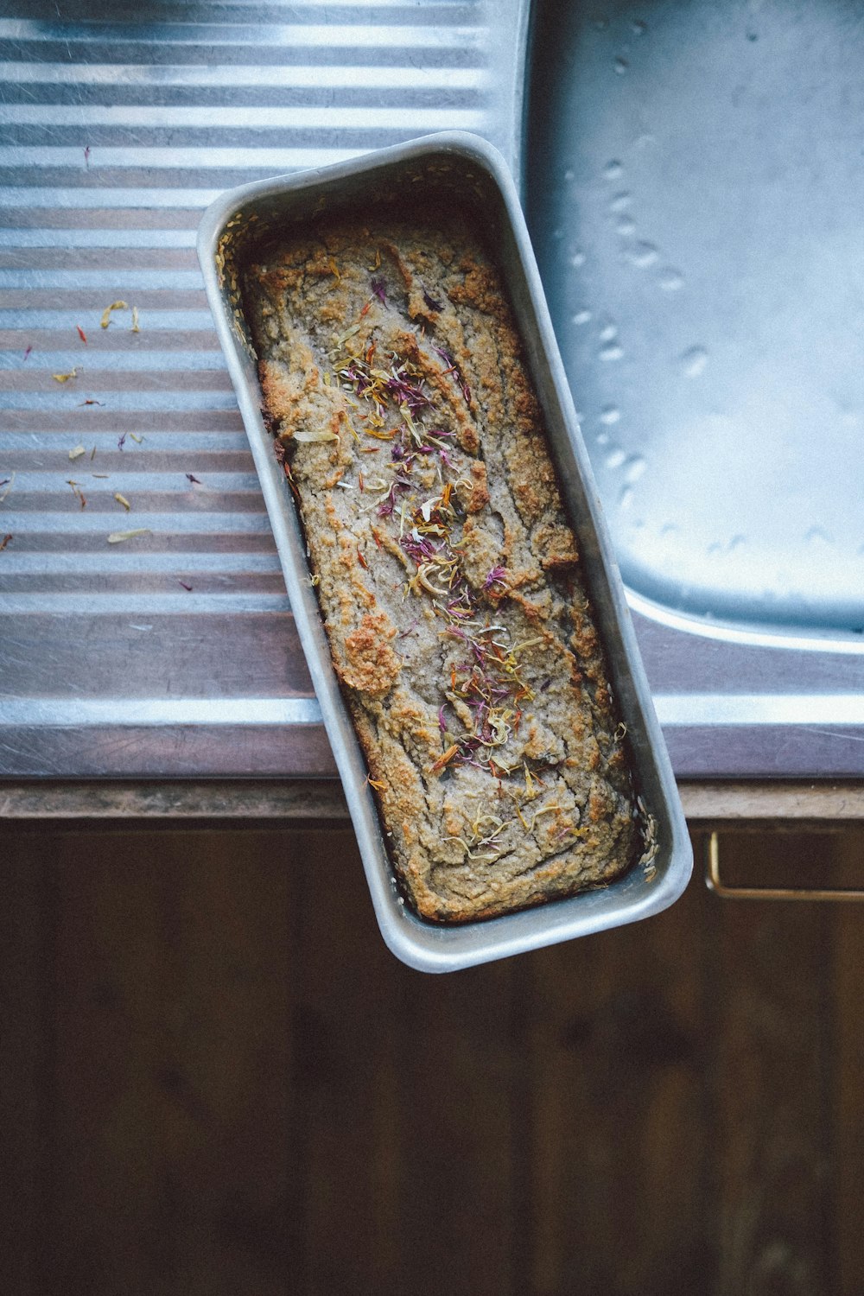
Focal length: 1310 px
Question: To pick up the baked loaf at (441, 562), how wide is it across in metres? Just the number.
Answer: 0.090

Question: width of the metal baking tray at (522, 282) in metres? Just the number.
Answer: 0.107

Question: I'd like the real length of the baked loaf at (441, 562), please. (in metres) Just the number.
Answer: 0.249

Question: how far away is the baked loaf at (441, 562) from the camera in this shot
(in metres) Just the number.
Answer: 0.466

